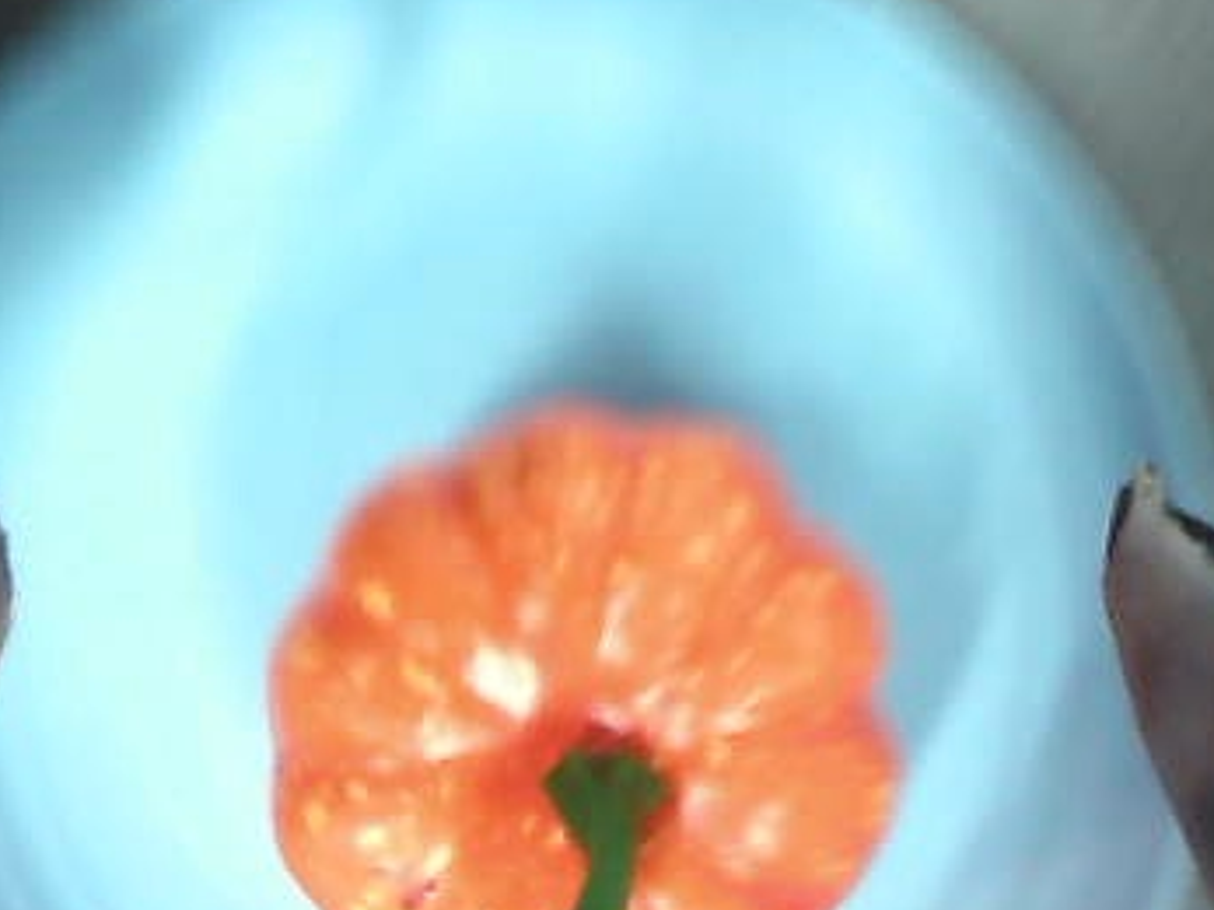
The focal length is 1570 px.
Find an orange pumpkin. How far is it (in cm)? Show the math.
Position in the image: (579, 757)
Opposite edges: (276, 726), (874, 712)
Apparent size = √((874 − 276)² + (726 − 712)²) = 598 px
Actual size ≈ 7.1 cm
Depth = focal length × actual size ÷ apparent size = 1570 × 7.1 ÷ 598 = 18.6 cm
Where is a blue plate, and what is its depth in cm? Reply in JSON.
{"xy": [470, 194], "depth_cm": 25.4}
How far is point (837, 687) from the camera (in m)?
0.187
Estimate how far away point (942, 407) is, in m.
0.244
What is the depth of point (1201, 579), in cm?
11.6
